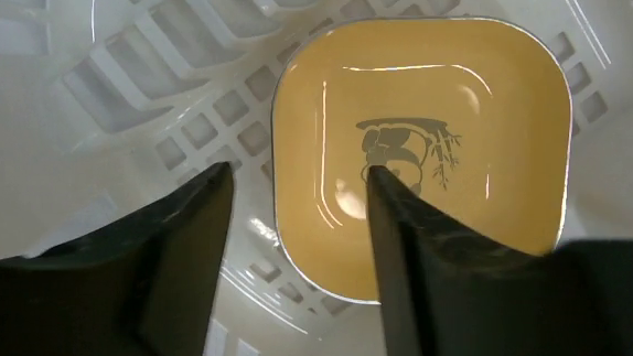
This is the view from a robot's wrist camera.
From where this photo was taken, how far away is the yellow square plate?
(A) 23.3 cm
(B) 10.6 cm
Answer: (A)
